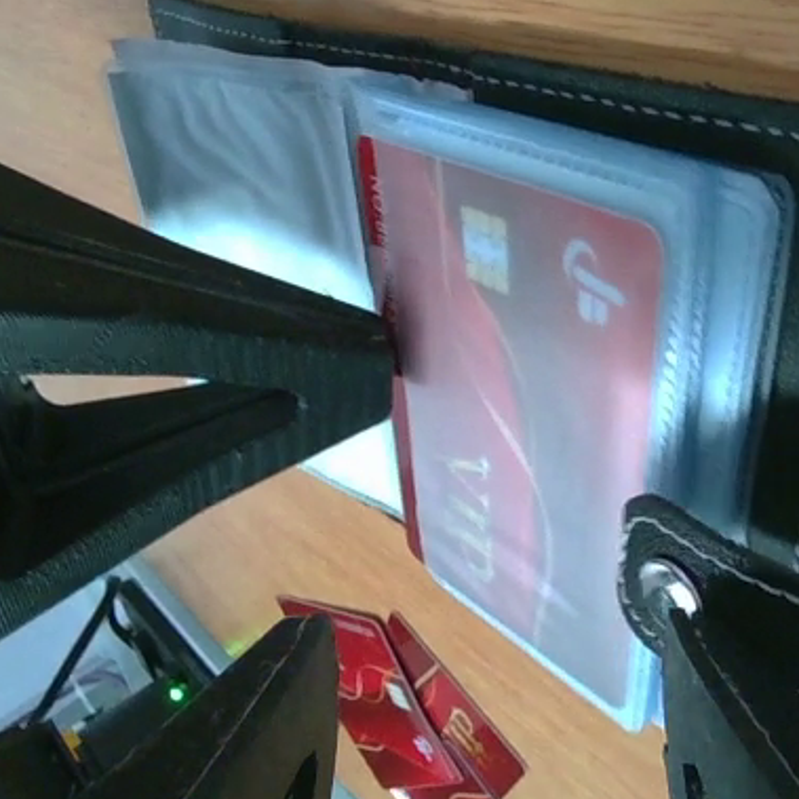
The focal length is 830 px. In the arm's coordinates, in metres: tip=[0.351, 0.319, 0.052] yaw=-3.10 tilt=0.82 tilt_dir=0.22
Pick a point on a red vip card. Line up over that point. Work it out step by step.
Red vip card: pixel (384, 719)
Spot straight below the gripper: (605, 573)
Error right in the picture ≈ -0.097 m
Error up in the picture ≈ -0.160 m
Picture right, in the arm's axes = (cos(yaw), sin(yaw)) = (cos(-3.10), sin(-3.10)) = (-0.999, -0.042)
Picture up, in the arm's axes = (-sin(yaw), cos(yaw)) = (0.042, -0.999)
Move = error right × picture right + error up × picture up = -0.097 × (-0.999, -0.042) + (-0.160) × (0.042, -0.999) = (0.090, 0.164) m
Goal = tip + move = (0.351, 0.319) + (0.090, 0.164) = (0.441, 0.483) m
Distance to move = √(0.090² + 0.164²) = 0.187 m
Lined up before moving (within 0.02 m)? 0.187 ≥ 0.02, so no
